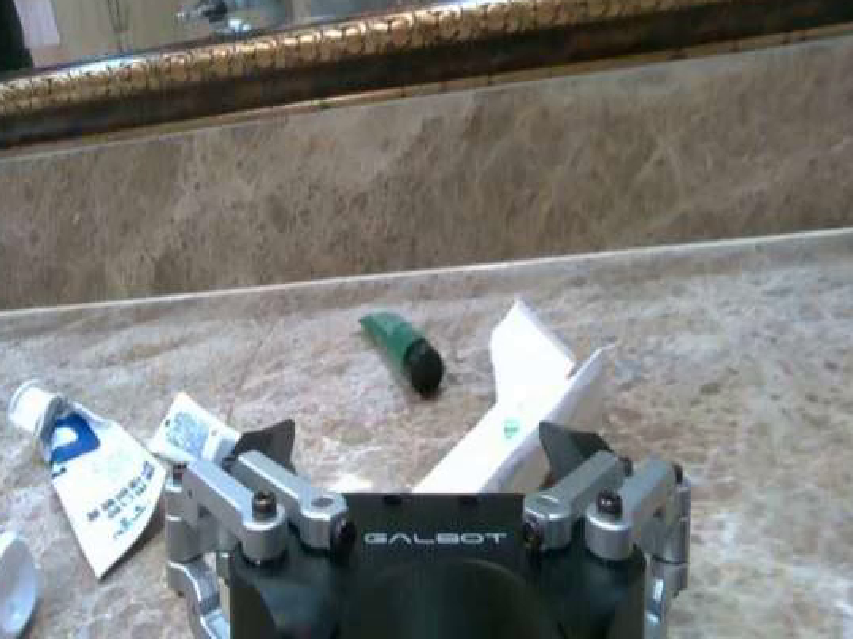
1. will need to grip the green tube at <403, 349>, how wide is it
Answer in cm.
Around 2.9 centimeters.
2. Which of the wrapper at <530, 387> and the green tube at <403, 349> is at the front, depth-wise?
The wrapper.
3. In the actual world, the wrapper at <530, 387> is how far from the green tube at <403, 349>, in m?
Around 0.092 meters.
